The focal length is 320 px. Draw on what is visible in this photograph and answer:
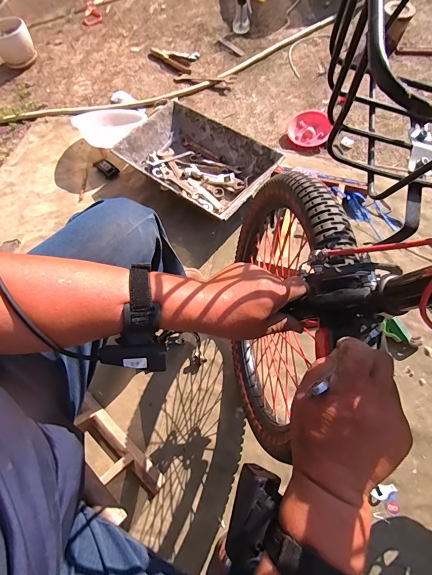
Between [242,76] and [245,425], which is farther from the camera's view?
[242,76]

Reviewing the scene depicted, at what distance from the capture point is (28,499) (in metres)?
0.24

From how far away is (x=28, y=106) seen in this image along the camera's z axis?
1.32m

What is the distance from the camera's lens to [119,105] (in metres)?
1.28

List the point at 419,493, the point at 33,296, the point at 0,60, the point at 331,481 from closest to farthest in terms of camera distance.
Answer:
1. the point at 331,481
2. the point at 33,296
3. the point at 419,493
4. the point at 0,60

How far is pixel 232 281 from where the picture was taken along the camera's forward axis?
1.147 ft

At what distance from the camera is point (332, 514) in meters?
0.23

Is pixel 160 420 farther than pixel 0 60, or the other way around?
pixel 0 60

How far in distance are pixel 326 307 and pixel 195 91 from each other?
1270 millimetres

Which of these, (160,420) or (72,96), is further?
(72,96)

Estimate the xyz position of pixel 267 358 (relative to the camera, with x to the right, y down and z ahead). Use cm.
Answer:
(11.4, 15.9, 70.5)

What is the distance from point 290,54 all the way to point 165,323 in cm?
148.9

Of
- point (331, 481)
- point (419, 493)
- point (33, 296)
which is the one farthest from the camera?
point (419, 493)

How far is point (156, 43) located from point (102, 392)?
1529 millimetres

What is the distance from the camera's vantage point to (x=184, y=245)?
0.99m

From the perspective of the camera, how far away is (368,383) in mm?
244

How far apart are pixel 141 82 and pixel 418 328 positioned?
1.39 metres

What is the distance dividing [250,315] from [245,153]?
854 millimetres

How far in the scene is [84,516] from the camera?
38.2cm

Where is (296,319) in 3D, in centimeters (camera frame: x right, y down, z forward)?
(9.5, 3.7, 37.4)

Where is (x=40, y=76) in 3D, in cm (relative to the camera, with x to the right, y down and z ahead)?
(-77.7, -93.9, 140.4)

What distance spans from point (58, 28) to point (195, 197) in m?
1.31

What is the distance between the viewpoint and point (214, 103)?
4.174 ft
